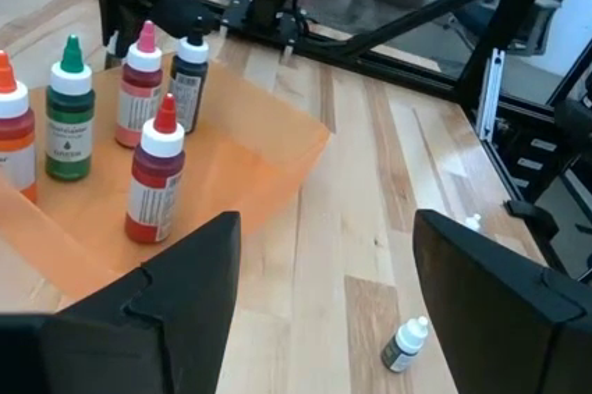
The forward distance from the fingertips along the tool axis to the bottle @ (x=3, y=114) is 17.7cm.
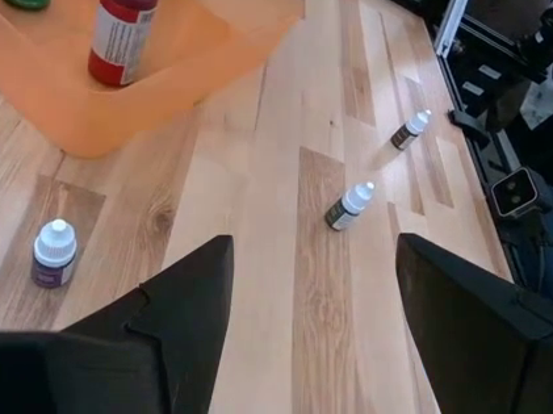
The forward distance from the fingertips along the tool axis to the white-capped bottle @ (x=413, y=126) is 33.3cm.
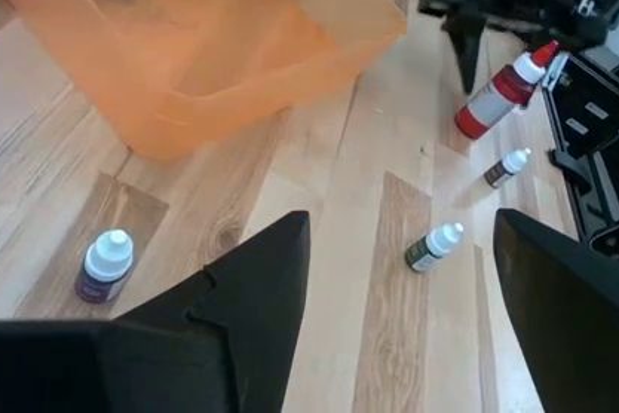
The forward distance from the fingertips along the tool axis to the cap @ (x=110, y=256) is 7.4cm.
